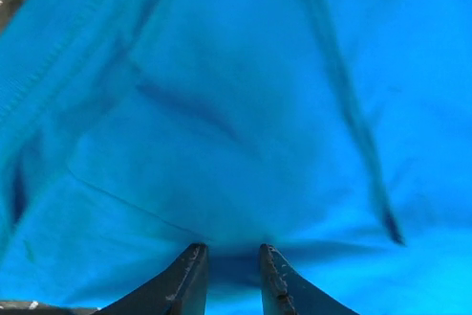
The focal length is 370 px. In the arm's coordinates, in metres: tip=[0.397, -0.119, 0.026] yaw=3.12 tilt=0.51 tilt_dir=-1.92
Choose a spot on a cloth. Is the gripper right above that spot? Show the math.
Cloth: pixel (344, 120)
Spot straight below the gripper: (232, 251)
Gap right in the picture ~ 0.042 m
Gap up in the picture ~ 0.052 m
Picture right, in the arm's axes = (cos(yaw), sin(yaw)) = (cos(3.12), sin(3.12)) = (-1.000, 0.022)
Picture up, in the arm's axes = (-sin(yaw), cos(yaw)) = (-0.022, -1.000)
Move = gap right * picture right + gap up * picture up = 0.042 * (-1.000, 0.022) + 0.052 * (-0.022, -1.000) = (-0.043, -0.051) m
Target = tip + move = (0.397, -0.119) + (-0.043, -0.051) = (0.354, -0.170) m
Distance to move = sqrt((-0.043)**2 + (-0.051)**2) = 0.067 m
Lined up (within 0.02 m)? 0.067 >= 0.02, so no
